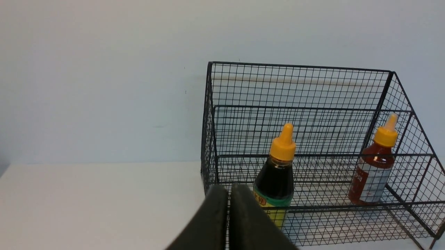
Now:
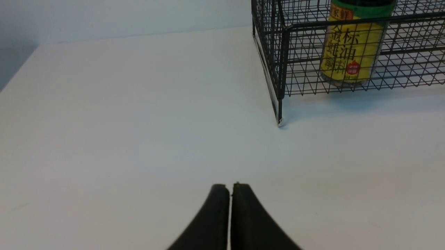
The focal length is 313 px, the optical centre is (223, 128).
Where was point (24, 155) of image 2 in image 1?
out of view
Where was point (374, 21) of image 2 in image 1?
[278, 209]
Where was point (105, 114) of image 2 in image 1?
[70, 248]
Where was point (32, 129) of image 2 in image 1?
out of view
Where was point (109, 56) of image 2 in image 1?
[77, 182]
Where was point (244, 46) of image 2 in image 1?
[193, 181]
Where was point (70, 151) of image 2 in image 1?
out of view
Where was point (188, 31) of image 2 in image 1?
[147, 160]
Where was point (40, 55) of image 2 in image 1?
[12, 176]
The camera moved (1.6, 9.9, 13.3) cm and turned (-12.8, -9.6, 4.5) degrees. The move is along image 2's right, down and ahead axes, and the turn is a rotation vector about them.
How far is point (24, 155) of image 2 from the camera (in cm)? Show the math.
Same point in image 1: out of view, so can't triangulate
Depth by eye ≈ 34.3 cm
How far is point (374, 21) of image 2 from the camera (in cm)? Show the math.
Same point in image 1: (278, 209)
Lens distortion: small
Without the rotation = (278, 209) rotated by (12.8, 9.6, -4.5) degrees = (335, 133)
Shift in y = 133 − 21 = 112 px
Pixels from centre = 133 − 128 = 5 px
Depth = (focal length × move down − pixels from centre × move ahead) ÷ shift = (313 × 9.9 − 5 × 13.3) ÷ 112 = (3098.7 − 66.5) ÷ 112 = 3032.2 ÷ 112 = 27.1 cm
